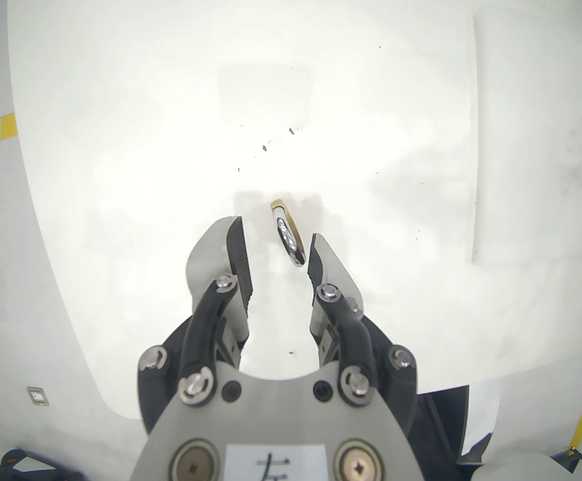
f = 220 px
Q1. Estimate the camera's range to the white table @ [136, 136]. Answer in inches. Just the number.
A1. 6.5

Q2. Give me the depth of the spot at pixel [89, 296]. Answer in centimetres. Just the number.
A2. 19.3

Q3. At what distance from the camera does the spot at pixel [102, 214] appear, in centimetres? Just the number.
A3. 17.8

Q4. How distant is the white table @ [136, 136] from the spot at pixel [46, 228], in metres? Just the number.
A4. 0.120

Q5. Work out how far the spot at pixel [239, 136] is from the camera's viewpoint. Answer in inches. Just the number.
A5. 6.6

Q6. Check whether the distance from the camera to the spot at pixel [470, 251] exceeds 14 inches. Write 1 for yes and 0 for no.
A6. 0

